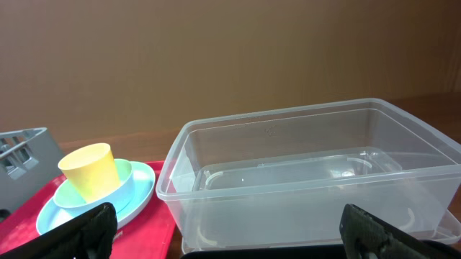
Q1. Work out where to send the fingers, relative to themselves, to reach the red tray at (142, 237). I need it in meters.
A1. 0.116 to the left / 0.194 down / 0.152 forward

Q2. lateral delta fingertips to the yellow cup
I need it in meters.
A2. 0.204 to the left

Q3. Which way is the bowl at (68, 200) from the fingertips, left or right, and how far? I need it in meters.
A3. 0.244 to the left

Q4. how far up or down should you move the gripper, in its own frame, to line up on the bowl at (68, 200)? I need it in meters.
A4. 0.173 down

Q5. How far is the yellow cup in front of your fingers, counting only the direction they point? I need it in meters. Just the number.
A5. 0.209

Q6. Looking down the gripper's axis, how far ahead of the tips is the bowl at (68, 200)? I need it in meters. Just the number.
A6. 0.200

